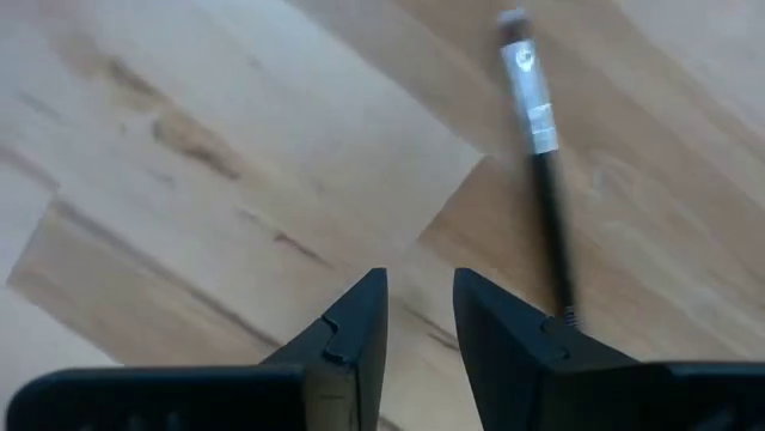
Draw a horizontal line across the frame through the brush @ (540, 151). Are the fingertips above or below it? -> below
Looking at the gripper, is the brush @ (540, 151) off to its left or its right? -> right
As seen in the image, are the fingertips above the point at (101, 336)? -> yes
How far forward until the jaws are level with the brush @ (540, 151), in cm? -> 1.8
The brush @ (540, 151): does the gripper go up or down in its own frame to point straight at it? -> up
